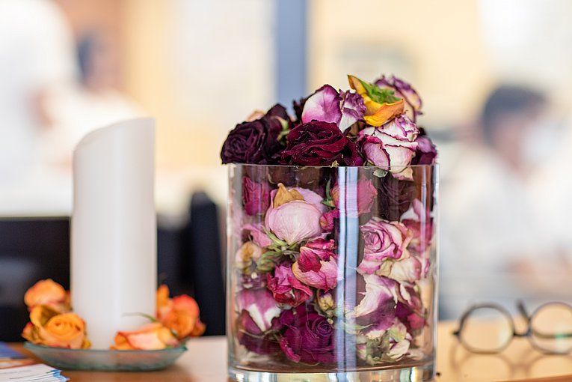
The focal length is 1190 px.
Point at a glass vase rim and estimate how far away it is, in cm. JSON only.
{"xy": [329, 166], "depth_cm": 94.3}
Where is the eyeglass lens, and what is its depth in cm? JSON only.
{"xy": [487, 330], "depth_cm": 127.3}
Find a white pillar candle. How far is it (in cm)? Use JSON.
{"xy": [114, 229], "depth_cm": 104.8}
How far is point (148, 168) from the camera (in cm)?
106.7
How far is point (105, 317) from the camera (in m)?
1.052
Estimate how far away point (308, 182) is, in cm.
94.4
